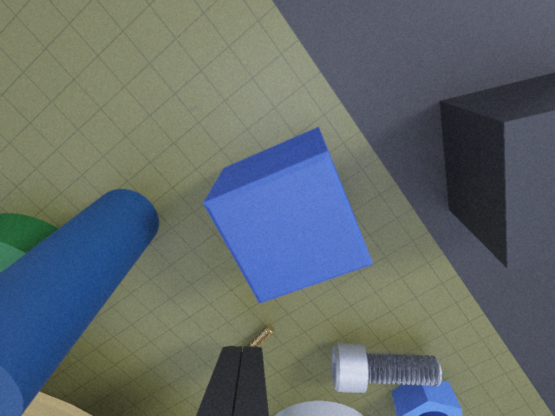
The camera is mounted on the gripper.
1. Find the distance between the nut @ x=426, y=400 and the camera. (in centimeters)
Around 15.2 cm
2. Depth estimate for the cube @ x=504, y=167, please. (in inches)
Around 3.4 in
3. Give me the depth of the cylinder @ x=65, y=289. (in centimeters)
Around 8.5 cm
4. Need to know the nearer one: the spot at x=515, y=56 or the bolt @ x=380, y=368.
The spot at x=515, y=56
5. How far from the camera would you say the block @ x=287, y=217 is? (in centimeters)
Around 9.8 cm
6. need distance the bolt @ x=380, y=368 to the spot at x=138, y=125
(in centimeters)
Around 13.0 cm
